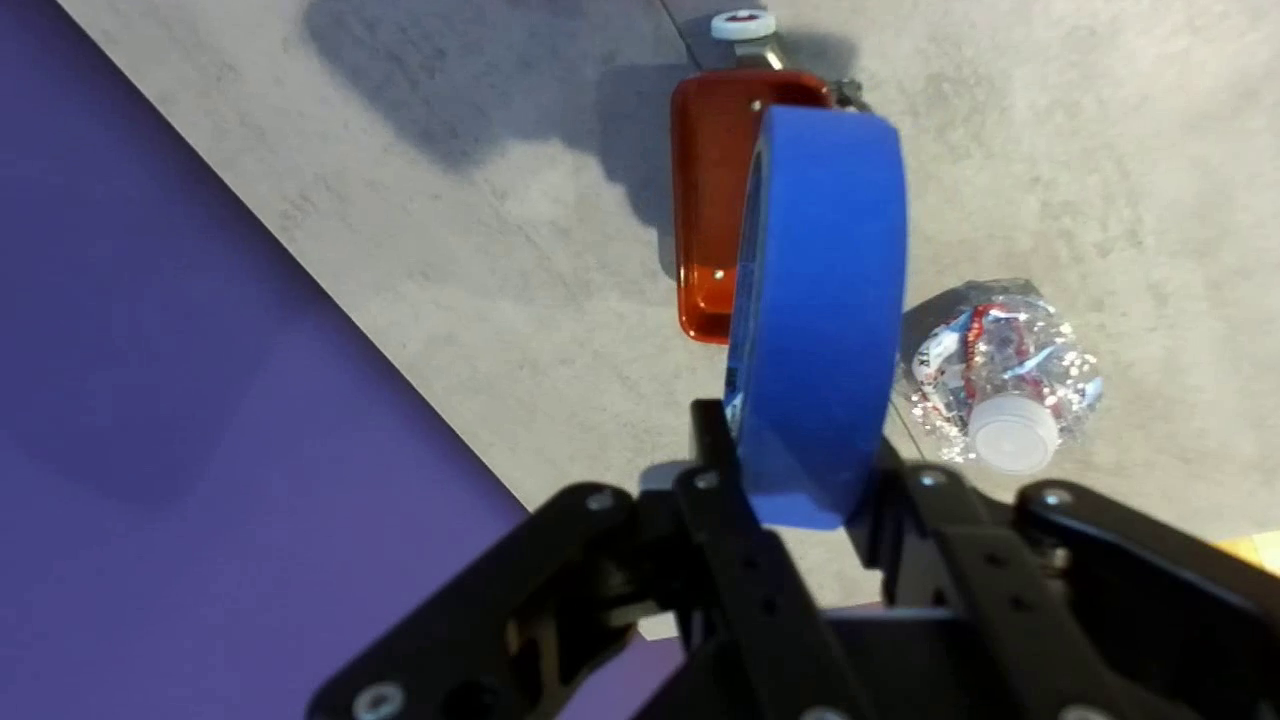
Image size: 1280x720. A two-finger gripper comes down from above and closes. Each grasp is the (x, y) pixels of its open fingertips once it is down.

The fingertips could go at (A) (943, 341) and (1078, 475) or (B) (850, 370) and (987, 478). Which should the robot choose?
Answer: A

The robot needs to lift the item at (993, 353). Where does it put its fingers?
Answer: [[905, 401], [1168, 388]]

